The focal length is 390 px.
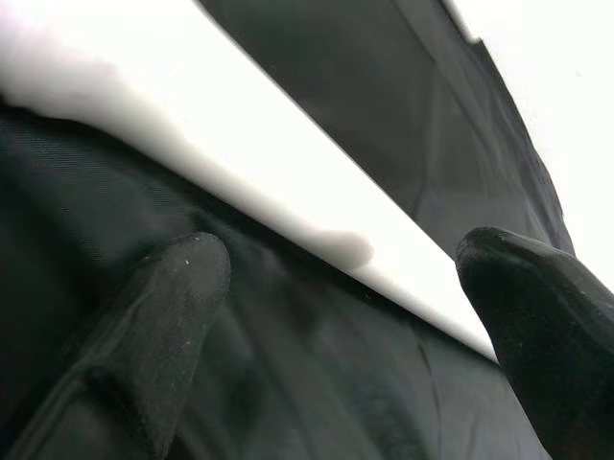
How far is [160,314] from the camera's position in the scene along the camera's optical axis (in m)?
0.067

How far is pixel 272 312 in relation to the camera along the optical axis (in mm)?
132

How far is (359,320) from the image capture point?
0.156 m

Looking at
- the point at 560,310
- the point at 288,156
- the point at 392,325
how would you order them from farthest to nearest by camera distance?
the point at 392,325, the point at 288,156, the point at 560,310

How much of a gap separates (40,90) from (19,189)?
0.071ft

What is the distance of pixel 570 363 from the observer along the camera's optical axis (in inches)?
2.47

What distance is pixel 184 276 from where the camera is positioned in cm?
7.7

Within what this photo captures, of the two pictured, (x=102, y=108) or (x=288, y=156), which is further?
(x=288, y=156)

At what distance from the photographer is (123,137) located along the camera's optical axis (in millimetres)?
93

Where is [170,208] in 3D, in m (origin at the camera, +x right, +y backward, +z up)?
(-0.036, -0.100, 0.006)

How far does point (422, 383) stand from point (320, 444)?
65 millimetres

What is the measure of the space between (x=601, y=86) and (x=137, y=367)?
0.737 metres

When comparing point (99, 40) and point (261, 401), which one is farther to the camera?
point (261, 401)

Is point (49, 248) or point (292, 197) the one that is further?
point (292, 197)

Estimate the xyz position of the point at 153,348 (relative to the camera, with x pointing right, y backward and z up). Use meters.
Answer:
(-0.026, -0.065, -0.020)

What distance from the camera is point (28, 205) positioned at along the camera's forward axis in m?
0.081

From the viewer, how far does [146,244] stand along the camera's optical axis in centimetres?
9.3

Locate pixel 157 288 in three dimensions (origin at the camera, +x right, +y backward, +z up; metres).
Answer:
(-0.027, -0.068, -0.010)

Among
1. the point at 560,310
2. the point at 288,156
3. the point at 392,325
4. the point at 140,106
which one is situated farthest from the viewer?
the point at 392,325

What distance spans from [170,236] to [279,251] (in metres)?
0.039

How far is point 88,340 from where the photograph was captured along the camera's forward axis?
57 millimetres

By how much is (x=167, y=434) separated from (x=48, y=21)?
72 millimetres

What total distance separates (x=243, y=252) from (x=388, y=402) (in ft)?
0.311
